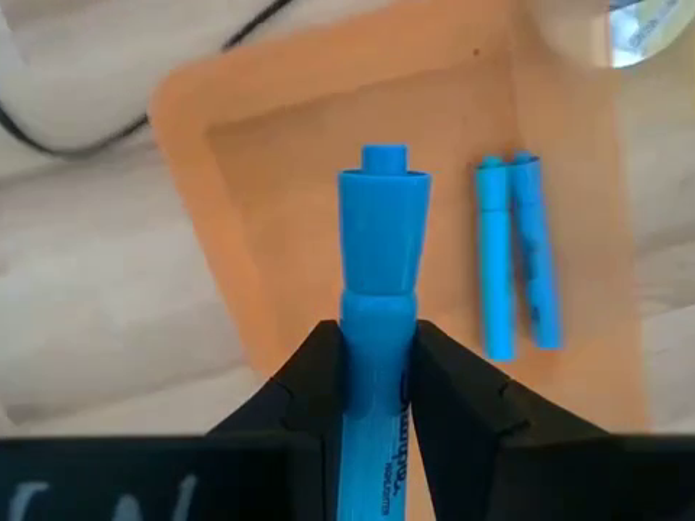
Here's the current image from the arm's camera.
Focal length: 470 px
what is distance of the light blue marker near (382,275) to the camera
Give it in metres.

Roughly 0.090 meters

what is distance of point (148,217) to the camera
Give it in metres.

Roughly 0.248 meters

what is distance of point (493,317) to the camera
Give it in metres.

Roughly 0.282 meters

what is distance of point (451,411) to the camera
Give it in metres.

Roughly 0.074 meters

what is distance of point (186,475) to the camera
Give it in metres.

Roughly 0.035 meters

what is distance of point (620,488) to the camera
Give it in metres.

Roughly 0.038 meters

Less than 0.37 meters from the camera: is that where point (507,109) is? Write 1 for yes and 0 for no.

1

I'd like the distance from the camera to point (145,119). Give it in metres.

Roughly 0.234 meters

